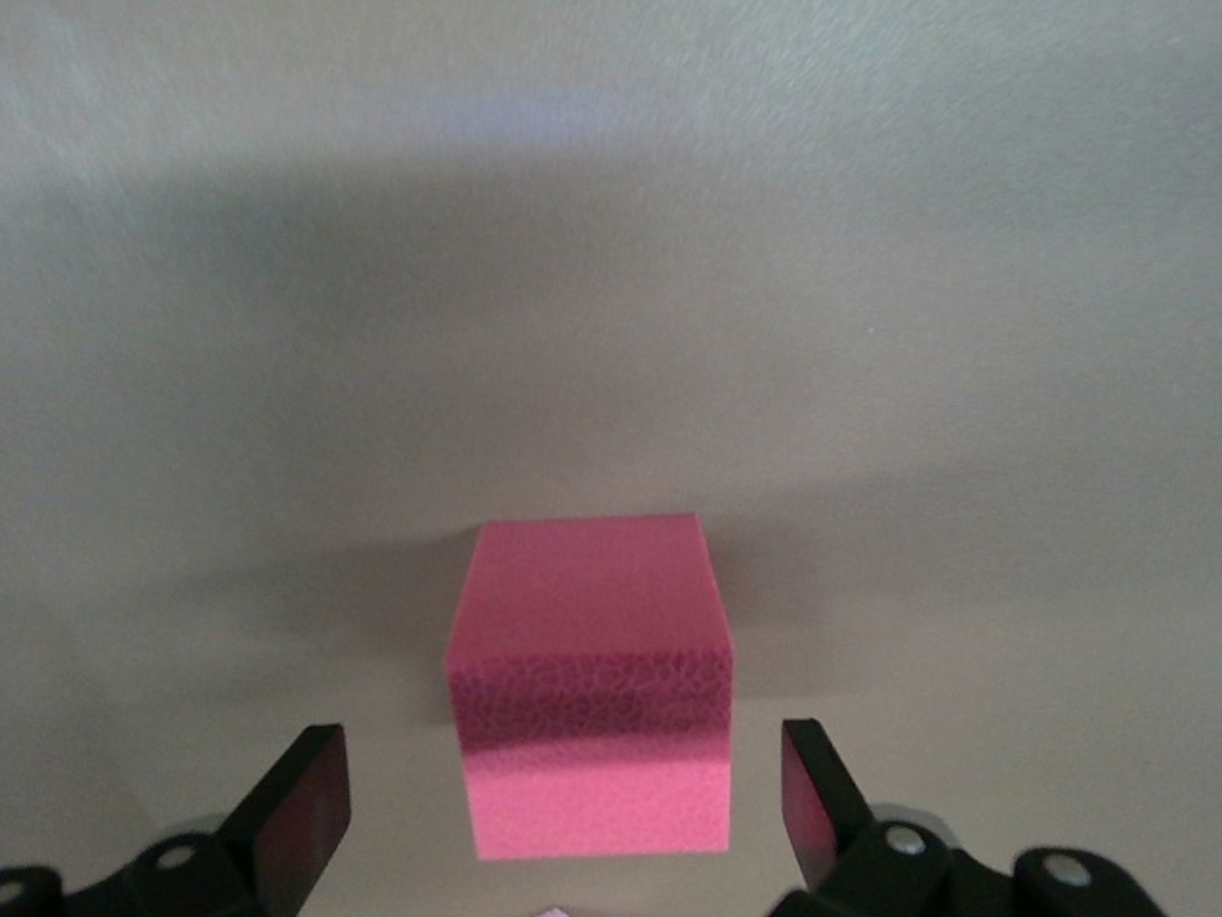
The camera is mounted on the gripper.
(1) how wide would u say the small matte red-pink cube at [590, 688] is
(in centimetres) A rough figure will do. Digits only.
Solution: 6
